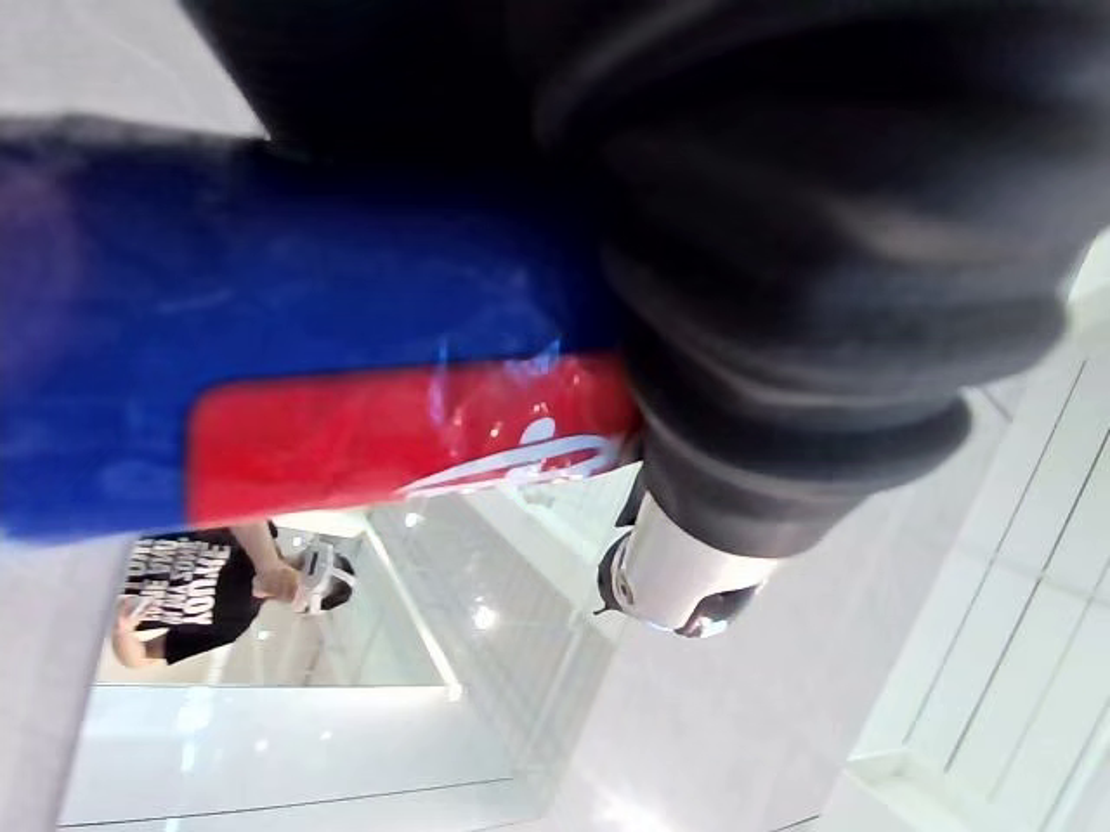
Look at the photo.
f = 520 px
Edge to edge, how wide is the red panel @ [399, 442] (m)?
0.013 m
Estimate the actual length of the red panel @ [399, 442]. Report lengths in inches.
2.1 in
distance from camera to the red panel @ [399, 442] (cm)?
6.0 cm
